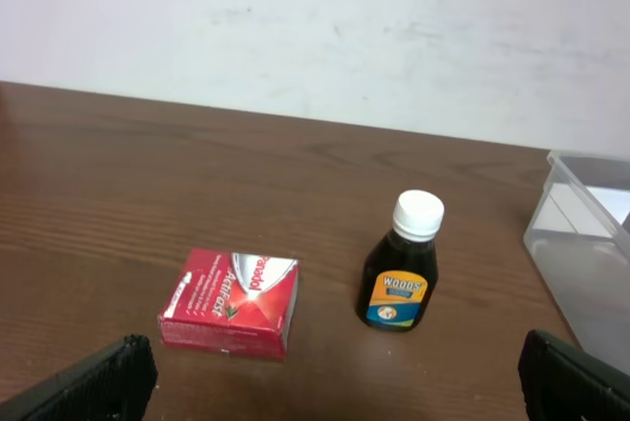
How broad is the bottle @ (400, 274) (cm)? Tell me briefly.
=> It's about 4cm across.
